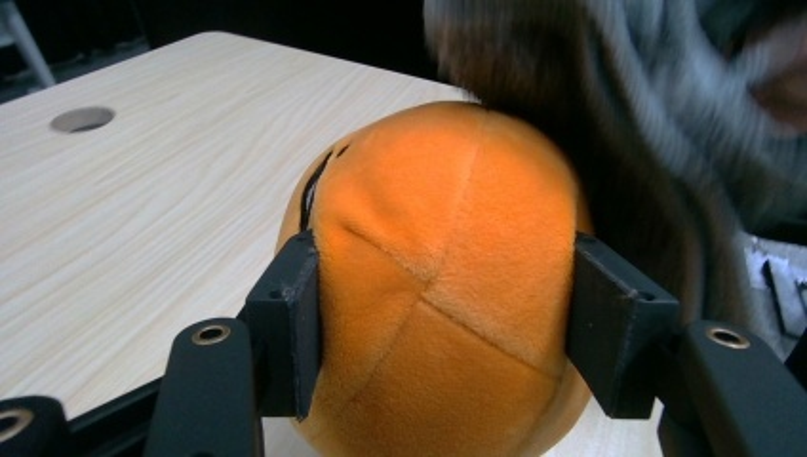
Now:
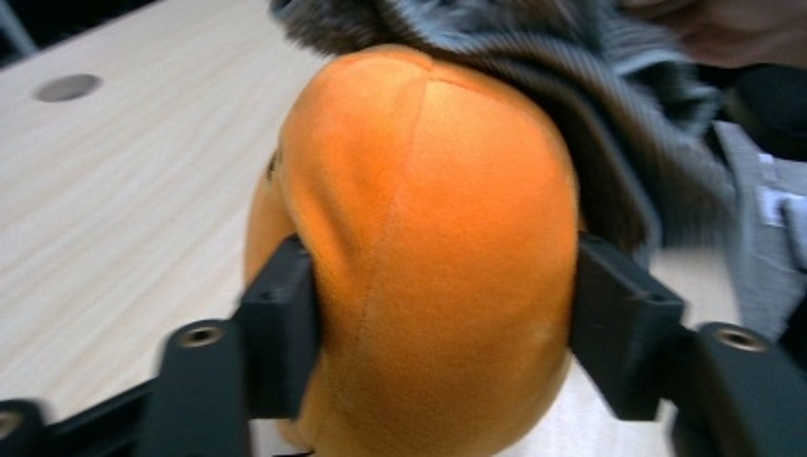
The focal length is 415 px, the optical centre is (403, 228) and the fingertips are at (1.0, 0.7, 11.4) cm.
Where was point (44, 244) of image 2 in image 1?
[45, 275]
